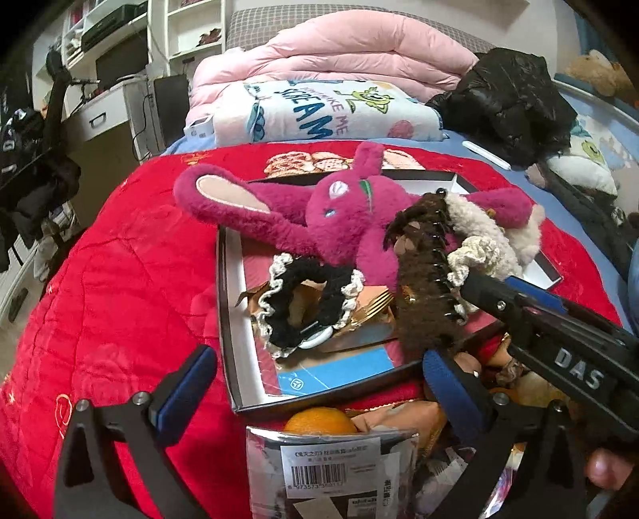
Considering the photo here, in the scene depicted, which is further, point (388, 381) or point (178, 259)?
point (178, 259)

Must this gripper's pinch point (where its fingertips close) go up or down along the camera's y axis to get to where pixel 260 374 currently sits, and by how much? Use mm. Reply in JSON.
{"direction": "down", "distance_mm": 26}

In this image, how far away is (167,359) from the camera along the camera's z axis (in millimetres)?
139

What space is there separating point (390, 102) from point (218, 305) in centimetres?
64.7

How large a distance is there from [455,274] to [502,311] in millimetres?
38

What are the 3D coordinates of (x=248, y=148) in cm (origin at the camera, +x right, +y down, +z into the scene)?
(-13.7, -24.0, 41.0)

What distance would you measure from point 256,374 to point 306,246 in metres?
0.10

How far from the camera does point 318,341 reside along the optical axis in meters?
0.13

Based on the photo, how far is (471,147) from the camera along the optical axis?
0.57 metres

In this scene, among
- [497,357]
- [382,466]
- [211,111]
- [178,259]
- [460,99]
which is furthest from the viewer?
[211,111]

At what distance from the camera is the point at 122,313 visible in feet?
0.52

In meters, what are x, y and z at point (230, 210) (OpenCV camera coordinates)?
(-0.067, -0.048, 0.170)

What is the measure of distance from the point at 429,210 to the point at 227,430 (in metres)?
0.19

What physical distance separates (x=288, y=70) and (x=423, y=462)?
3.423 ft

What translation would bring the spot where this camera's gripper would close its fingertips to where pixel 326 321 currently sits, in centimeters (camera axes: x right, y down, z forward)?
(0.4, -0.9, 0.1)

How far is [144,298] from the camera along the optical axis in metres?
0.17

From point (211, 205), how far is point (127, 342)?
0.13m

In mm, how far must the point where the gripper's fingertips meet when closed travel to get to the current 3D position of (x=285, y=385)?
38

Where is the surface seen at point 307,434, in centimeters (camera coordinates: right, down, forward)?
(-0.6, 7.2, 9.3)

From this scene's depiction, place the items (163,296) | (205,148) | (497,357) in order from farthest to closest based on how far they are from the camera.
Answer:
(205,148) > (163,296) > (497,357)

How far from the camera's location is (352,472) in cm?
8.3

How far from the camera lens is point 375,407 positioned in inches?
5.00

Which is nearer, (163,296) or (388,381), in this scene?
(388,381)

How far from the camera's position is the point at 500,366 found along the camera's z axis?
0.442 feet

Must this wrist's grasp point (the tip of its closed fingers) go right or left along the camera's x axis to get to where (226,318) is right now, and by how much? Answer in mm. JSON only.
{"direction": "left", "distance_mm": 57}

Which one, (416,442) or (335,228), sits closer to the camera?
(416,442)

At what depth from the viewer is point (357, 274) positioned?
14.4 cm
